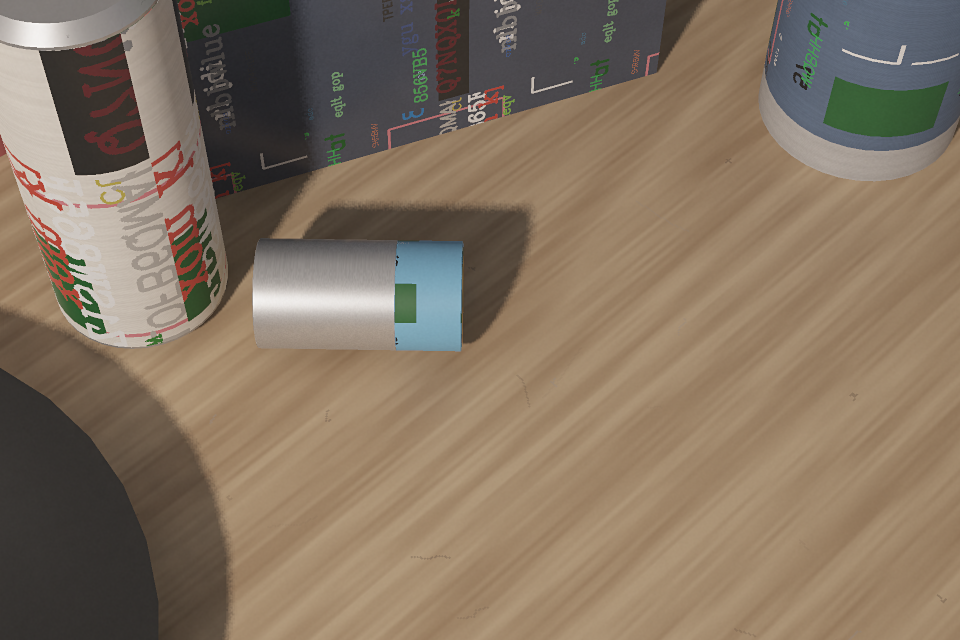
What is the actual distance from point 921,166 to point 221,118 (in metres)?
0.229

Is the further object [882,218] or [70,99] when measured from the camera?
[882,218]

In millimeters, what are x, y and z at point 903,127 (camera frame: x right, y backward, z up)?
(134, -516, 61)

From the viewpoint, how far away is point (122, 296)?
46.8 cm

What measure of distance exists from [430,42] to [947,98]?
0.537ft

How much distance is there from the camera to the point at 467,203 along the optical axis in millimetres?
529

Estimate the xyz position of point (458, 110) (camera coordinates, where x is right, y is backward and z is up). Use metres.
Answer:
(-0.007, -0.540, 0.070)

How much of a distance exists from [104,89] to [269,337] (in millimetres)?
102

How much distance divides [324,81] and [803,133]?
15.7 centimetres

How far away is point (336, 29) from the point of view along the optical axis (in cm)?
49.0

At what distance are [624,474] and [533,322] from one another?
6.0cm

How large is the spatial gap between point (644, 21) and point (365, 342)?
0.151 meters

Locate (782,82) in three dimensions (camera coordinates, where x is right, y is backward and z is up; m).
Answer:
(0.098, -0.528, 0.077)

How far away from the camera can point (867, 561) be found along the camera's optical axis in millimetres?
455

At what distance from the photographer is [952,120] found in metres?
0.528

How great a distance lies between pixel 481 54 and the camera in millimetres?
523

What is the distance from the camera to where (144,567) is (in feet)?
1.400

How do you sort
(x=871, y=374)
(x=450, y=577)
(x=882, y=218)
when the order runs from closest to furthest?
1. (x=450, y=577)
2. (x=871, y=374)
3. (x=882, y=218)

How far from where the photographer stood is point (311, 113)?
51.4cm

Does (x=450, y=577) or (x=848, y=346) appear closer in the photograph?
(x=450, y=577)

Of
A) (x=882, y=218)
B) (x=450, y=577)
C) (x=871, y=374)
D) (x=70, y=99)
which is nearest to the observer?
(x=70, y=99)

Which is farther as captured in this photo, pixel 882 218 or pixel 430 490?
pixel 882 218

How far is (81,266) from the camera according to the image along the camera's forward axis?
0.459m
